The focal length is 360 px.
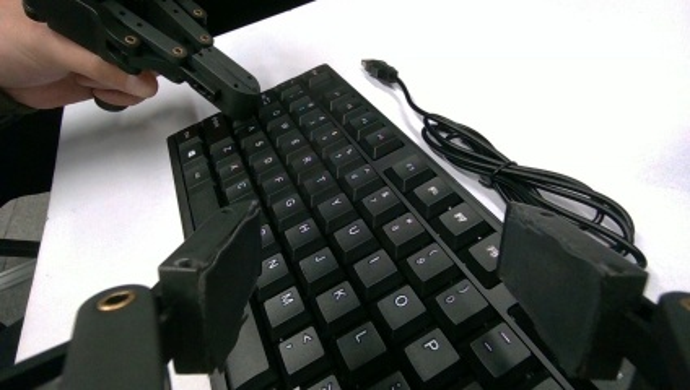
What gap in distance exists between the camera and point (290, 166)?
195mm

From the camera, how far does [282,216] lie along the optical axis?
0.17 m

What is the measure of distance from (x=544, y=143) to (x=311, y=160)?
0.13 metres

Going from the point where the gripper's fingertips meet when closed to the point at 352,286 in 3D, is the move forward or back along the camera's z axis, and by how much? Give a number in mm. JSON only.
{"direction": "forward", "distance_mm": 31}

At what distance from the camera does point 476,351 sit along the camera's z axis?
11.2cm

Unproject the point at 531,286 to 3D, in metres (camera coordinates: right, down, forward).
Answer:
(0.044, 0.022, 0.082)

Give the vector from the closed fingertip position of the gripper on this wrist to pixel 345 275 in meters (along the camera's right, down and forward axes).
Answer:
(-0.008, 0.026, 0.031)

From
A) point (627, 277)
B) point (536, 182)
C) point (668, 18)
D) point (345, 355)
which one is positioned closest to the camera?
point (627, 277)

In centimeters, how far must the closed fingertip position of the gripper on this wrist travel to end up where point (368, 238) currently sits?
4.0

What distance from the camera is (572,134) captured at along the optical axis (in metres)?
0.20

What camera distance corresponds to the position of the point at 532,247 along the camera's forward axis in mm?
81

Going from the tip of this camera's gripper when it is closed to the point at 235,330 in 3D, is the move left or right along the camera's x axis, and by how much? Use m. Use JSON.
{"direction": "left", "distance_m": 0.032}

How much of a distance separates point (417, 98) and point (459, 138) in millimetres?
56

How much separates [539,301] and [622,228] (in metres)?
0.10

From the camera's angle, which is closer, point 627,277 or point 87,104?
point 627,277

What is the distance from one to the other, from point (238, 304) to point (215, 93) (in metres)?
0.17

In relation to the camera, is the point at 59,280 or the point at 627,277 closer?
the point at 627,277

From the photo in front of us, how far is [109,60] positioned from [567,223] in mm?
237

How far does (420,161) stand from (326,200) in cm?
5.0

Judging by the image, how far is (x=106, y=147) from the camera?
0.28 meters

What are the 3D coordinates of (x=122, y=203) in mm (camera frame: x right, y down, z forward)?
(-145, 6, 230)

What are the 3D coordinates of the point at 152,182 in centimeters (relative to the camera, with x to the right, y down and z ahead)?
(-13.0, -0.8, 23.9)

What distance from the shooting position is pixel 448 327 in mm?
122

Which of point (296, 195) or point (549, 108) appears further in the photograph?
point (549, 108)

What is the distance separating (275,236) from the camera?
0.17 metres

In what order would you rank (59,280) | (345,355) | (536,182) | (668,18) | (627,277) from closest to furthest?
(627,277), (345,355), (536,182), (59,280), (668,18)

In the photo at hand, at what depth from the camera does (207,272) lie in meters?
0.06
